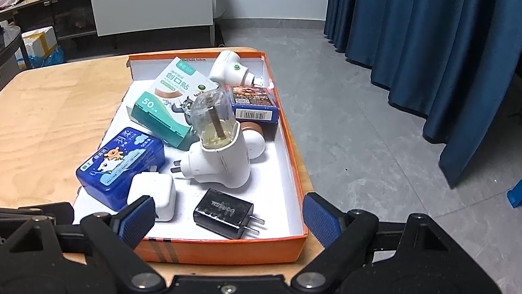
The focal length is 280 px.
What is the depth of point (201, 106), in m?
0.252
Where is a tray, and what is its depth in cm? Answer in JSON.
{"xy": [274, 189], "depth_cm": 29.3}
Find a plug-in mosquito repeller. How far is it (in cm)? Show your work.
Location: (219, 158)
Opposite edges: (206, 182), (231, 107)
Apparent size = √((231 − 206)² + (182 − 107)²) = 79 px
Real size ≈ 7.9 cm
Distance = focal length × real size ÷ apparent size = 280 × 7.9 ÷ 79 = 28.0 cm
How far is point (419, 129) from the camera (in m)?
0.985
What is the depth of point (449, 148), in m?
0.764
